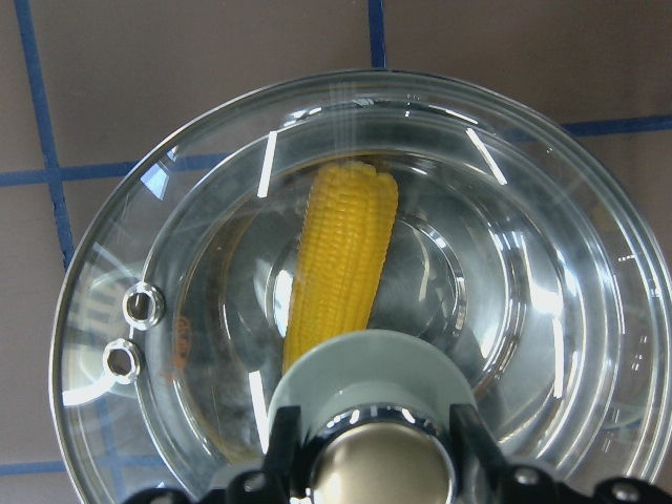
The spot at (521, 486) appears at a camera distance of 10.6cm.
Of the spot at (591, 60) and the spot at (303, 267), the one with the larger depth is the spot at (591, 60).
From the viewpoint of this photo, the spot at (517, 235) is 25.4cm away.
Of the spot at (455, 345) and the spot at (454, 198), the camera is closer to the spot at (454, 198).
